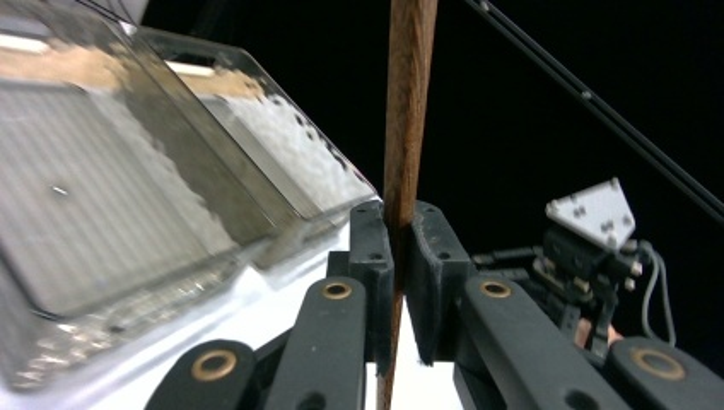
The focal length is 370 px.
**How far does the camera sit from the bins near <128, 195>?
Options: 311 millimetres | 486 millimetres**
311 millimetres

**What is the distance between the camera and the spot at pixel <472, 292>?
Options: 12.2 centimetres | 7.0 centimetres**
7.0 centimetres

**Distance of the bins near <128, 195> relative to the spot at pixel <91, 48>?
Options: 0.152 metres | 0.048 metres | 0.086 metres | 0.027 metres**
0.152 metres

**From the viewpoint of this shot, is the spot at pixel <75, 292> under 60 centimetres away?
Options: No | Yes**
Yes

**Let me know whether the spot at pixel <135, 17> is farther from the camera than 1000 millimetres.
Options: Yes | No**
Yes

